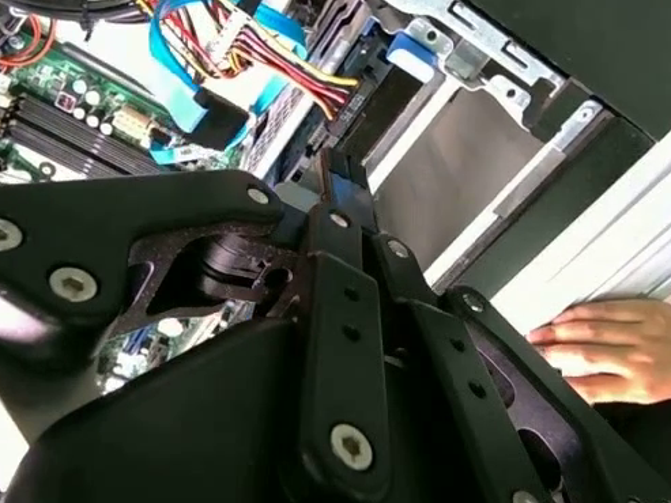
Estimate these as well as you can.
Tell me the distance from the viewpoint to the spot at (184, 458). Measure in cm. Roughly 6.2 centimeters.
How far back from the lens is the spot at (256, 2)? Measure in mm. It's about 164 millimeters away.
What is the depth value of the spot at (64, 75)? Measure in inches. Estimated at 12.3 inches.
